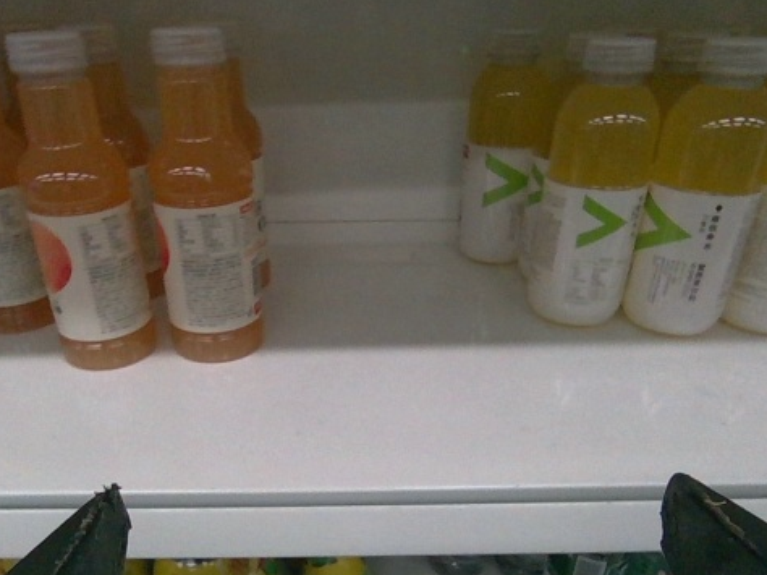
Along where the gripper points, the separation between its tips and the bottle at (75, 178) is 298 mm.
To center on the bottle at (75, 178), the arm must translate left.
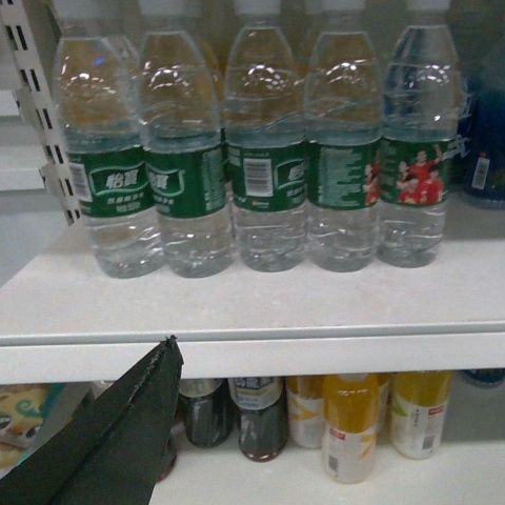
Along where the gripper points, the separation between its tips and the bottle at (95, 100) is 257 mm.
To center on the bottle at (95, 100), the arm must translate left.
